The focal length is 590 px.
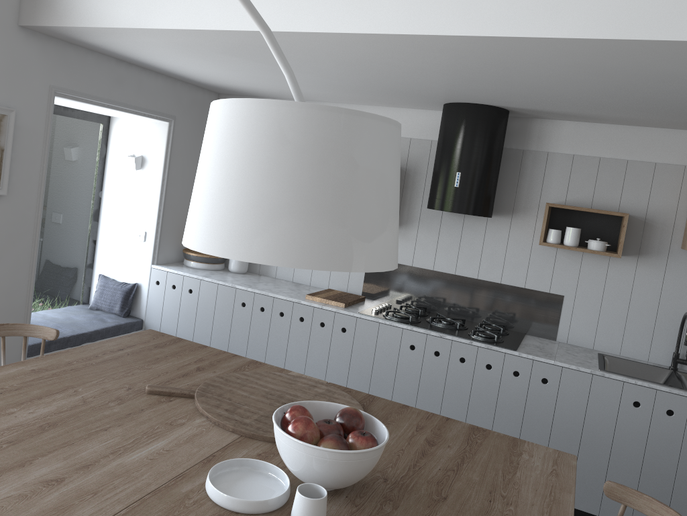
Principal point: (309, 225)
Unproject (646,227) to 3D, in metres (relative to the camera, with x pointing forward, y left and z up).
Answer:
(3.59, -2.04, -0.01)

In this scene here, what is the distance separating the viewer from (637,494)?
1.68 m

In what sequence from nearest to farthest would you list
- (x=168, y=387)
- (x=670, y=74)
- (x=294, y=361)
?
(x=168, y=387) < (x=670, y=74) < (x=294, y=361)

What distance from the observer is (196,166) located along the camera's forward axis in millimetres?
4796

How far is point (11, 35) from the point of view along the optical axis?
10.4 ft

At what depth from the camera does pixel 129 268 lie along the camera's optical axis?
460 centimetres

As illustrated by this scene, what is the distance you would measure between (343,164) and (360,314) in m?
2.82

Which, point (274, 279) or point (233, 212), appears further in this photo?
point (274, 279)

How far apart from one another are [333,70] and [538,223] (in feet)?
5.63

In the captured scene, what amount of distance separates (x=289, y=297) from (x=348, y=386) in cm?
69

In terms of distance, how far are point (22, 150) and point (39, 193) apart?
273 millimetres

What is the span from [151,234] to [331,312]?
5.13 ft

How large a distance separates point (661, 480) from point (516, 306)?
1.24 m

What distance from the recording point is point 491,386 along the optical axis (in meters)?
3.43

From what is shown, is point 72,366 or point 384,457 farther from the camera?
point 72,366

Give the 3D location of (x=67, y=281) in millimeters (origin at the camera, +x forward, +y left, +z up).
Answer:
(4552, 1856, -427)

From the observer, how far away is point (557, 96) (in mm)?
3048

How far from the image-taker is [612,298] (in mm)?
3667

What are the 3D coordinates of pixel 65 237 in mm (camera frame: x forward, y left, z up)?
(4464, 1836, -85)

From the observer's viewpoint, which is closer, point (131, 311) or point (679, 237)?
point (679, 237)

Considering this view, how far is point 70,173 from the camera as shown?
441 centimetres

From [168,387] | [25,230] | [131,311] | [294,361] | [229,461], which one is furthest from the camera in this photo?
[131,311]

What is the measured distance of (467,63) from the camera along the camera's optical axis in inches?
102
